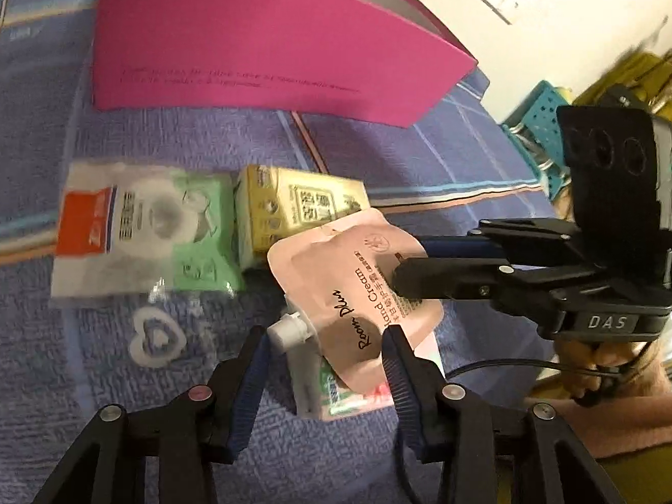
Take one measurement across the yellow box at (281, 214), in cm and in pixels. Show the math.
Actual size ≈ 6.5 cm
Opposite edges: (236, 217), (359, 211)
Size in pixels = sqrt((359 - 236)^2 + (217 - 211)^2) = 123 px
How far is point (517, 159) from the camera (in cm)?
46.0
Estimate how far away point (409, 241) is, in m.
0.151
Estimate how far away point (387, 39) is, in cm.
18.0
